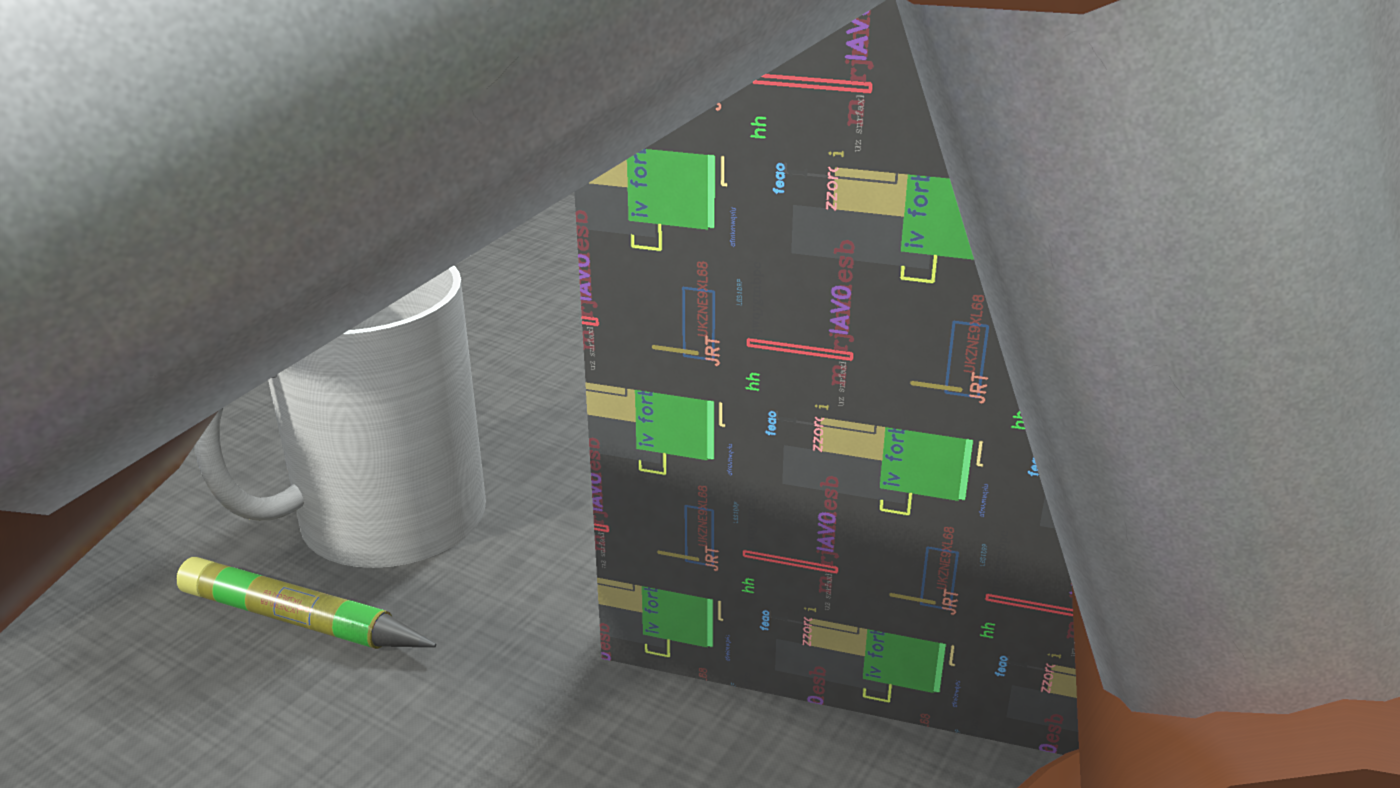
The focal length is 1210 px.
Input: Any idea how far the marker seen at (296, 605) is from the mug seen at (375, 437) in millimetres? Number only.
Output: 74
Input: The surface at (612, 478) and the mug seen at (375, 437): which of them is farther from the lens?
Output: mug seen at (375, 437)
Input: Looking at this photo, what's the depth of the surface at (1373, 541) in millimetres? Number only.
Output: 230
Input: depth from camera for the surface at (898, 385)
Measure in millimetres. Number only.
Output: 378
